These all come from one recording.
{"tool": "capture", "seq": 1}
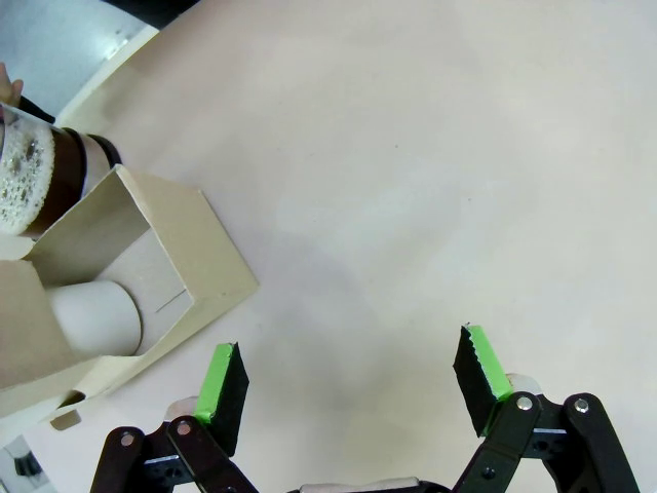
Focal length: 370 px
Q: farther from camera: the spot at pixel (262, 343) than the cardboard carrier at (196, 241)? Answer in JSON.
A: {"answer": true}
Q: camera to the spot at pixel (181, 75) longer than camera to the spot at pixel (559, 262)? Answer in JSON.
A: {"answer": true}
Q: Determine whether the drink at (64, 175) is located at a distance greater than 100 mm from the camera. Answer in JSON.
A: {"answer": true}
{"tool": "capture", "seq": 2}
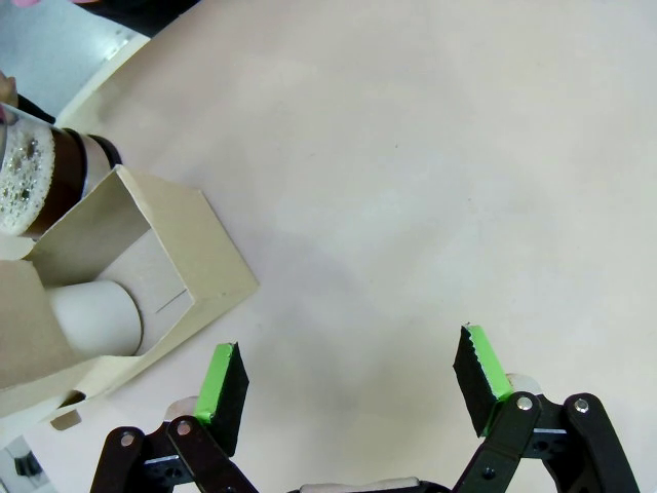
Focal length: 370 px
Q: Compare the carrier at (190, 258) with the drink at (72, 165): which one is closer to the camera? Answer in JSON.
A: {"answer": "carrier"}
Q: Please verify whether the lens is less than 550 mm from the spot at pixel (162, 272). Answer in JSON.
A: {"answer": true}
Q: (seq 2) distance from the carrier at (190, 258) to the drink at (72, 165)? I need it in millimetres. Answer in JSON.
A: {"answer_mm": 135}
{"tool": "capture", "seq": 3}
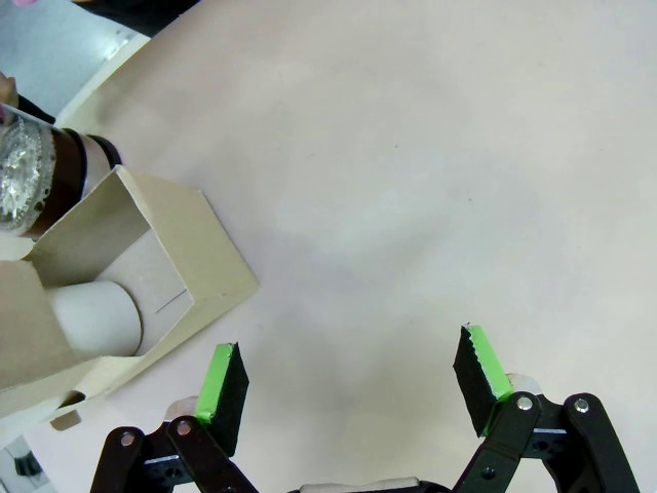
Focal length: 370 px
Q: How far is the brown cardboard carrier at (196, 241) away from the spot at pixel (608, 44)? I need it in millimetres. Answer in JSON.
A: {"answer_mm": 356}
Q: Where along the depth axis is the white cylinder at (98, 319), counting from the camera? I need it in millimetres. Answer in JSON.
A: {"answer_mm": 214}
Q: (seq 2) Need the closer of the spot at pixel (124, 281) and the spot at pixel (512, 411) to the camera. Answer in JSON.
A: {"answer": "spot at pixel (512, 411)"}
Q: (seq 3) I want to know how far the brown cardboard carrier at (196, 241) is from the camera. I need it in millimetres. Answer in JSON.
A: {"answer_mm": 196}
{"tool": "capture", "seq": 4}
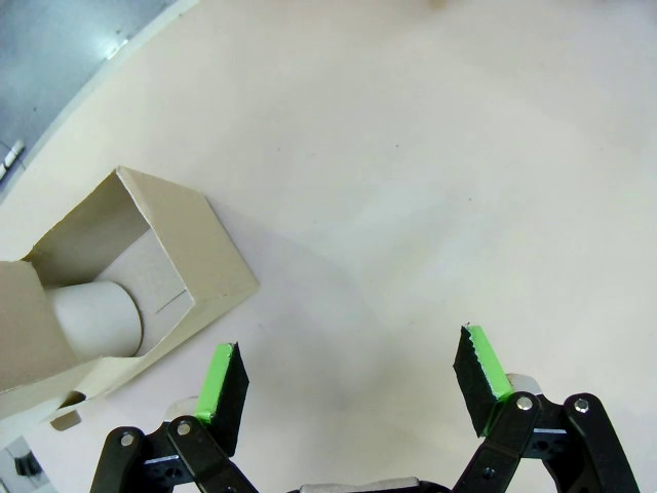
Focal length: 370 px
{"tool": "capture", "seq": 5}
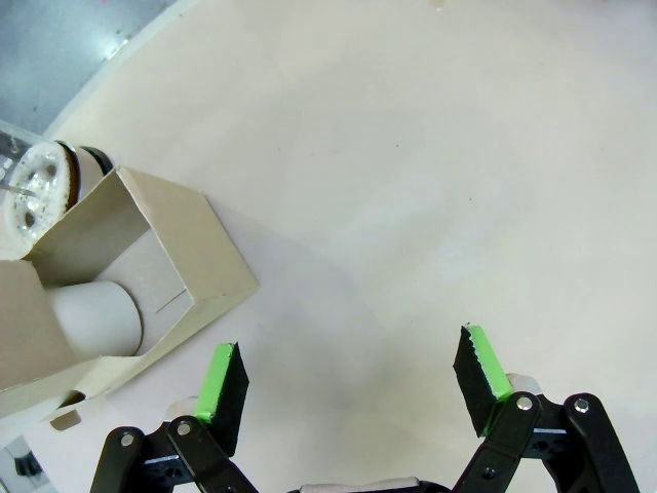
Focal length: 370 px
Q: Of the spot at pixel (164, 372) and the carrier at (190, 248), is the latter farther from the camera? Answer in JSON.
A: {"answer": false}
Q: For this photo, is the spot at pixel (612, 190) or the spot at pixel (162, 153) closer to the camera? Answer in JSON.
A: {"answer": "spot at pixel (612, 190)"}
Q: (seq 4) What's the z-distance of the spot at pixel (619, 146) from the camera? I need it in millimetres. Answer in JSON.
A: {"answer_mm": 212}
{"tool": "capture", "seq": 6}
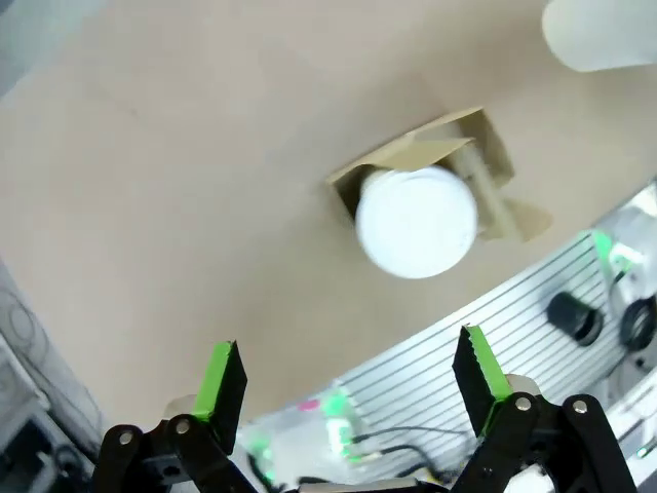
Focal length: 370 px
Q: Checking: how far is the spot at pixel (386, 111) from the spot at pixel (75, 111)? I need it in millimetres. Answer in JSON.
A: {"answer_mm": 405}
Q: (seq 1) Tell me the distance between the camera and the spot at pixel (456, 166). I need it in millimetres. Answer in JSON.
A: {"answer_mm": 231}
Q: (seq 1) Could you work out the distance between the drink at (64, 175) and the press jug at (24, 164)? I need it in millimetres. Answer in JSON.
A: {"answer_mm": 34}
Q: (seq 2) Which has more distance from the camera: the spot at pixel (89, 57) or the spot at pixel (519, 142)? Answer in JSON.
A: {"answer": "spot at pixel (89, 57)"}
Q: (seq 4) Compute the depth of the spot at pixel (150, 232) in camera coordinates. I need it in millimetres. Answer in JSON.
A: {"answer_mm": 260}
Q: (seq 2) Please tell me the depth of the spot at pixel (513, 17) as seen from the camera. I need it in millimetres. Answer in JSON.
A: {"answer_mm": 230}
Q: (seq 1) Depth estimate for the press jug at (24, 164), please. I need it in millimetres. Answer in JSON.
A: {"answer_mm": 175}
